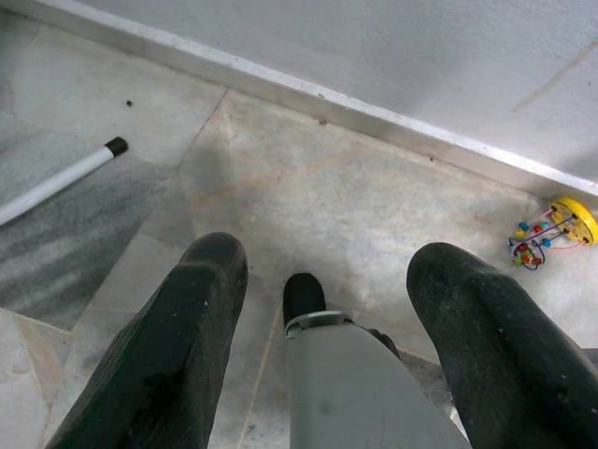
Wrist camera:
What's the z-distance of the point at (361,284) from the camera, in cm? 64.9cm.
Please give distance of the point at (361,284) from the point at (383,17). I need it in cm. 41.1cm.
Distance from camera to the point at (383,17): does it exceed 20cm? Yes.
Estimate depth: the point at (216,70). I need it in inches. 25.0in.
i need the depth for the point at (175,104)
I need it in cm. 68.3cm.
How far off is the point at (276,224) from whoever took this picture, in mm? 658mm.
